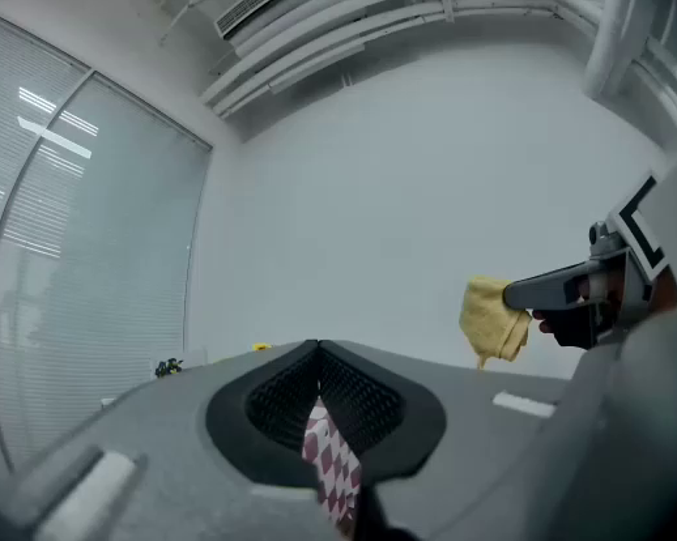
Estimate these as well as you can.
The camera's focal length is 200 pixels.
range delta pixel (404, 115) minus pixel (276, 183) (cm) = -31
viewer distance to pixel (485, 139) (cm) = 75
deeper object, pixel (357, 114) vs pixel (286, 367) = pixel (357, 114)
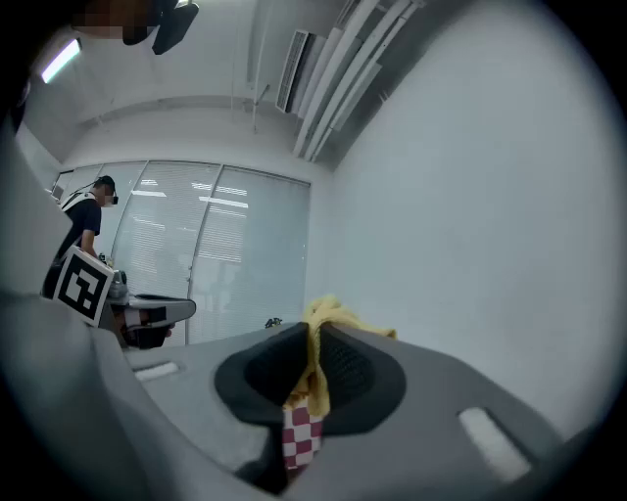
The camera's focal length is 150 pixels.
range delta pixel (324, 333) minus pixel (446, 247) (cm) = -42
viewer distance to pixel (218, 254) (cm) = 125
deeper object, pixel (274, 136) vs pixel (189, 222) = pixel (274, 136)
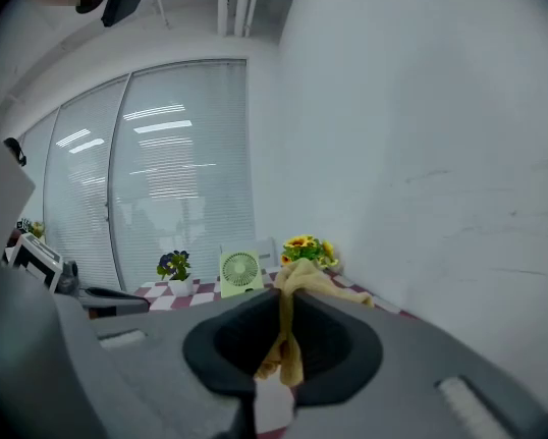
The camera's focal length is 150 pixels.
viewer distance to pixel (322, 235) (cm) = 63
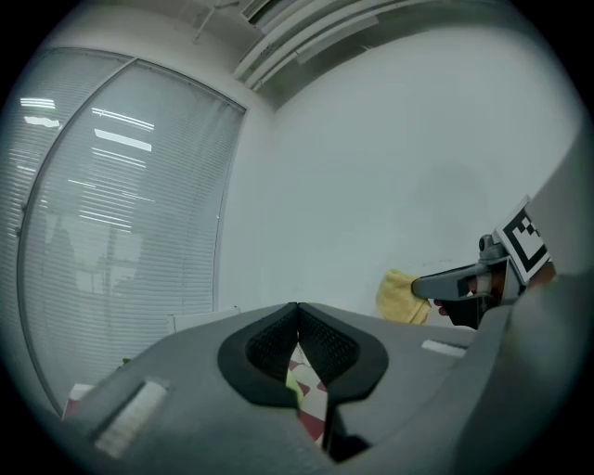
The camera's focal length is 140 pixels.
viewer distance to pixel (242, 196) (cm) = 84
